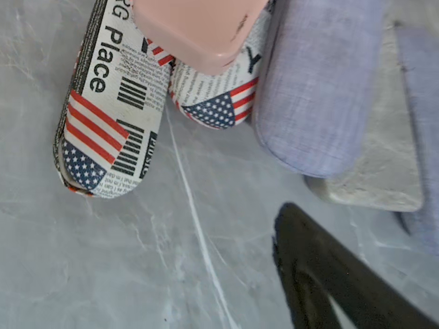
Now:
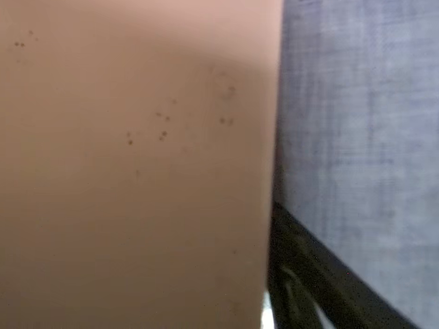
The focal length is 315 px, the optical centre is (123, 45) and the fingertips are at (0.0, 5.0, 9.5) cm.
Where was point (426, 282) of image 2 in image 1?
[337, 54]
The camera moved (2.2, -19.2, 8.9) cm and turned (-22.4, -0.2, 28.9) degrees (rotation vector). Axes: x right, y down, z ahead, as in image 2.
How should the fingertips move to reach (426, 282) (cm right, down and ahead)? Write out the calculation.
Same point in image 1: (337, 54)
Lens distortion: small
With the camera's turn undone = (337, 54) rotated by (22.4, 0.2, -28.9) degrees = (310, -195)
Disparity in y = -195 − 282 = -477 px
Pixels from centre = -195 − 45 = -240 px
Depth = (focal length × move down − pixels from centre × move ahead) ÷ disparity = (315 × (-19.2) − (-240) × 8.9) ÷ (-477) = (-6048 − (-2136)) ÷ (-477) = -3912 ÷ (-477) = 8.2 cm
Right of the camera ≈ 7.9 cm
Down from the camera ≈ 5.8 cm
From the fingertips = (right, down, depth) − fingertips = (7.9, 5.8, 8.2) − (0.0, 5.0, 9.5) = (7.9, 0.8, -1.3) cm
Is that point where the fingertips would close? no
